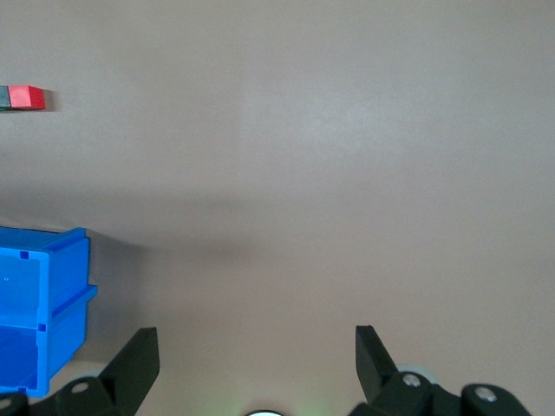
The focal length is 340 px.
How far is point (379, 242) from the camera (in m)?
0.653
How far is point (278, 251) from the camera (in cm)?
65.8
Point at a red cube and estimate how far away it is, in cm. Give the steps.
Position in the image: (26, 97)
Endpoints: (27, 85), (27, 108)
Apparent size = 108 - 85 = 23 px
True size: about 3.9 cm
Depth = focal length * true size / apparent size = 340 * 3.9 / 23 = 57.7 cm
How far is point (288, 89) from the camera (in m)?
0.608
